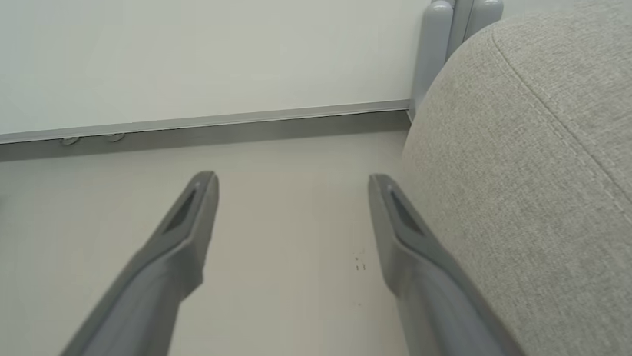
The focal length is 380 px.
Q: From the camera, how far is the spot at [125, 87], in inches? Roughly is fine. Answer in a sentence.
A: The spot at [125, 87] lies at roughly 22 inches from the camera.
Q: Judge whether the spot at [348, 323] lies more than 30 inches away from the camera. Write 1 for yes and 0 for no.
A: 0
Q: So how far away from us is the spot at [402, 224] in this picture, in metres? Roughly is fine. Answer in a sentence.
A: In camera coordinates, the spot at [402, 224] has a depth of 0.09 metres.
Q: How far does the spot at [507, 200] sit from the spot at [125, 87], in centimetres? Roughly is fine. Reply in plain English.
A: Straight-line distance, the spot at [125, 87] to the spot at [507, 200]: 55 centimetres.
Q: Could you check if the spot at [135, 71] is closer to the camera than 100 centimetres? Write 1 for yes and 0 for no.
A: 1
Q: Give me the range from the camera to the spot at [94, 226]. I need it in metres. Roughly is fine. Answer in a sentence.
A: The camera sees the spot at [94, 226] at a depth of 0.55 metres.
